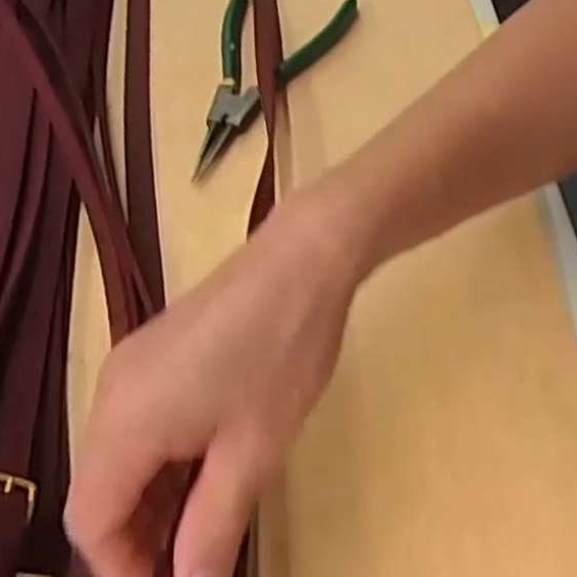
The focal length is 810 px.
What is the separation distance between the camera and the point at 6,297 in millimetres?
408

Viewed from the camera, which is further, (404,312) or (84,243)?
(84,243)

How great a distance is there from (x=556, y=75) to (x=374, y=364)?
157 millimetres

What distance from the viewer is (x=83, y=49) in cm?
52.3

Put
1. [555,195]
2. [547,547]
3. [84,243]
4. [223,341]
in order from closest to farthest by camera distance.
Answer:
[223,341], [547,547], [555,195], [84,243]

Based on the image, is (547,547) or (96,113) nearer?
(547,547)

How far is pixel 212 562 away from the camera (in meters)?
0.280

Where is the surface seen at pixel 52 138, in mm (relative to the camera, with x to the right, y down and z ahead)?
(-135, -88, 472)

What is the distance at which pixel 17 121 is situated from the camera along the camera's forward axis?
1.578ft

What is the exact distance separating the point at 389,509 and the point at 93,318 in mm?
173

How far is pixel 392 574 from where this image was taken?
0.347 metres

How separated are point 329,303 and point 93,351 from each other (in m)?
0.175

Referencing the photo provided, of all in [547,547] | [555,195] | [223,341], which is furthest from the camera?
[555,195]

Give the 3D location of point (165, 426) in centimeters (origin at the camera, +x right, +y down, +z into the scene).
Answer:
(-3.8, 4.2, 27.0)

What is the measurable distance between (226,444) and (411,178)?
0.112m

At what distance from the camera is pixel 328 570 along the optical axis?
1.147 ft

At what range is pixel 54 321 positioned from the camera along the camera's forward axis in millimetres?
417

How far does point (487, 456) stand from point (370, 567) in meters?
0.068

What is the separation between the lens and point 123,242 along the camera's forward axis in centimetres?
43.9

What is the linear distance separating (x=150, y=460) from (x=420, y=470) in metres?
0.141

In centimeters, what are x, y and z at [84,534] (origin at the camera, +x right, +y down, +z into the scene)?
(-6.4, 7.7, 28.1)

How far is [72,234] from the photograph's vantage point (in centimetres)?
45.5
